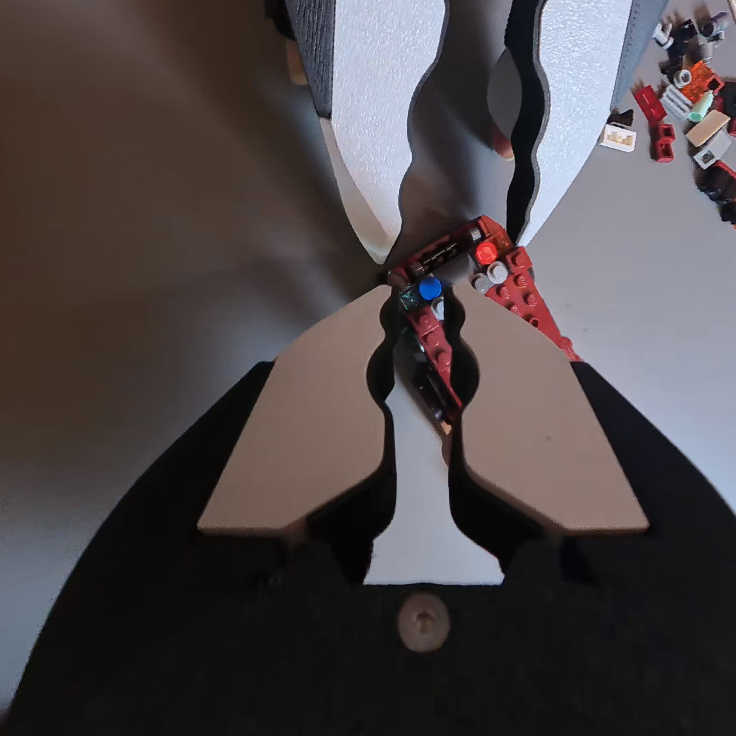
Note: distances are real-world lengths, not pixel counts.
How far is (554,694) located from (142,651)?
0.152ft

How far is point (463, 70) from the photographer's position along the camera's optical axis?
0.527ft

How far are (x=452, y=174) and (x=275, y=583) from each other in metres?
0.156

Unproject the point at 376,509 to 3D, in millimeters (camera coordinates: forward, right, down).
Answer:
(76, 2, 23)

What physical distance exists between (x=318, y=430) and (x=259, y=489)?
0.014 metres

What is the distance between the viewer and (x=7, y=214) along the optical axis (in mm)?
153

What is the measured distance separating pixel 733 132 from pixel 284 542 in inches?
10.15

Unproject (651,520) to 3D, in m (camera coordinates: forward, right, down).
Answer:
(0.062, 0.042, 0.022)

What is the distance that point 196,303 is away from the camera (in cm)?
16.5

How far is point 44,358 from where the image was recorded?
16.3 centimetres

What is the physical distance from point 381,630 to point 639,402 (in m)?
0.194

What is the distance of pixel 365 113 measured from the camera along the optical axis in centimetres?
10.9

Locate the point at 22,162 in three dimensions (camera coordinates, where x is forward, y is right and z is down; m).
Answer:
(0.151, -0.111, -0.068)

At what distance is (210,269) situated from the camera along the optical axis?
0.164 m

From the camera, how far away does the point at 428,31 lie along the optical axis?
0.097 metres

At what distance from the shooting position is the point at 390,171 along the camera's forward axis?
0.122m

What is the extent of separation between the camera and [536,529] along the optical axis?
65 millimetres
